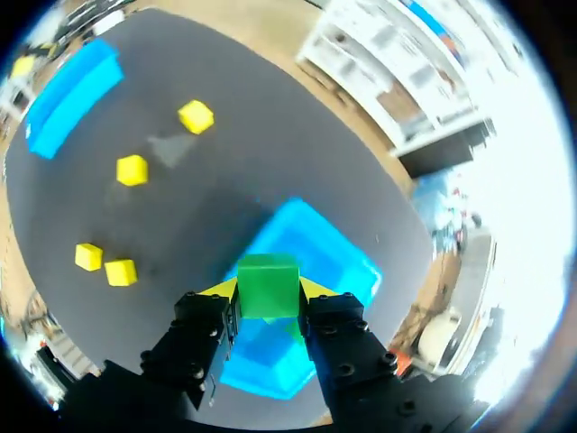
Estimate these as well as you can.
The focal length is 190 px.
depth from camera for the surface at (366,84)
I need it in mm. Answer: 1017
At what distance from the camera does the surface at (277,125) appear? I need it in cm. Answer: 27.4
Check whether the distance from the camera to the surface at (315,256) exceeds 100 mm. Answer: yes
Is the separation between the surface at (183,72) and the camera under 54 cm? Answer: yes
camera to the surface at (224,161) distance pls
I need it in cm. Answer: 24.7
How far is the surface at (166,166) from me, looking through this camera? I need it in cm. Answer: 22.5
